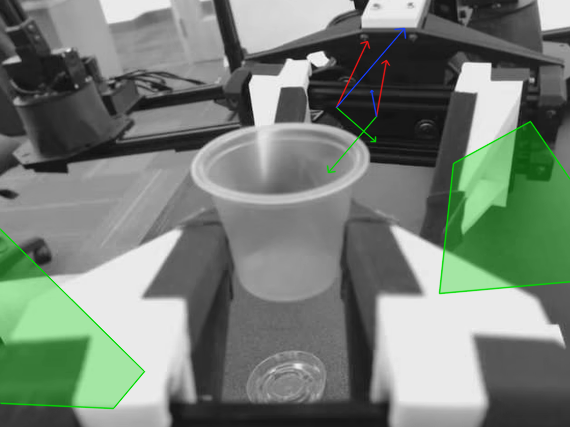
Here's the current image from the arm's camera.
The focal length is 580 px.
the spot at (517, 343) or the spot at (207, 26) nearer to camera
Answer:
spot at (517, 343)
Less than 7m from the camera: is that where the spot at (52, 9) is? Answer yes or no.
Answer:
yes
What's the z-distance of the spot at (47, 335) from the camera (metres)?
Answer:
0.06
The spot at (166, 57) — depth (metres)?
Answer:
3.40
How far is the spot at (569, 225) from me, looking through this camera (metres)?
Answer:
0.42
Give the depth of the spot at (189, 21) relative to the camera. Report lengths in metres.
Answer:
3.16
